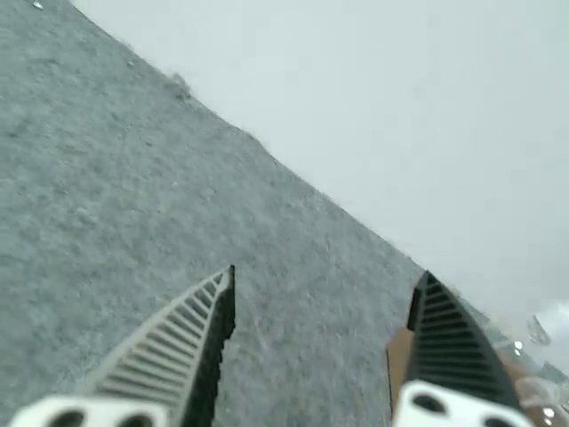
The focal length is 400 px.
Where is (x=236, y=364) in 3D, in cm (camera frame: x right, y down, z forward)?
(-2.8, 9.1, 25.2)

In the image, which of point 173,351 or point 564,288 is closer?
point 173,351

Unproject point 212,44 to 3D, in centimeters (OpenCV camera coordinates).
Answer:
(-7.7, -19.0, 44.1)

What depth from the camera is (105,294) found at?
0.234 m

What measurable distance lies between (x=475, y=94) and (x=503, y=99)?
2.6 cm

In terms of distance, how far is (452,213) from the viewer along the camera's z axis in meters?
0.474

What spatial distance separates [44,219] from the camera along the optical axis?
0.245 metres

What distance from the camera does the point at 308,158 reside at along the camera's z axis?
0.487 meters

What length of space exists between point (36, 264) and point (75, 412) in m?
0.186

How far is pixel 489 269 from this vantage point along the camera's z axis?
1.655 ft

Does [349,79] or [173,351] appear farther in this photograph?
[349,79]

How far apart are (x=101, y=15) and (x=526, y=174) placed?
48.9cm

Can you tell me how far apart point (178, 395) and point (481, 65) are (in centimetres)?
40.9

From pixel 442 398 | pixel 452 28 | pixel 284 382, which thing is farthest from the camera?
pixel 452 28

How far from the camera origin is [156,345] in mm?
87

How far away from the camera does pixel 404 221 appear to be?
1.654 feet

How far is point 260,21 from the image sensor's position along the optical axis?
416 millimetres

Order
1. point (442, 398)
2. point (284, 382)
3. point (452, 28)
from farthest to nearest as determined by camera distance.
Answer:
point (452, 28) → point (284, 382) → point (442, 398)

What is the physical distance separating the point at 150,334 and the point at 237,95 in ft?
1.350

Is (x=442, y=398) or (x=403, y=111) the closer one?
(x=442, y=398)

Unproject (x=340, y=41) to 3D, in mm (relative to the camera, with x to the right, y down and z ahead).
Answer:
(59, -177, 404)

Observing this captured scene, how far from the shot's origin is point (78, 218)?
0.260m

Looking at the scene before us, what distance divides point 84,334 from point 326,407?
0.159 metres
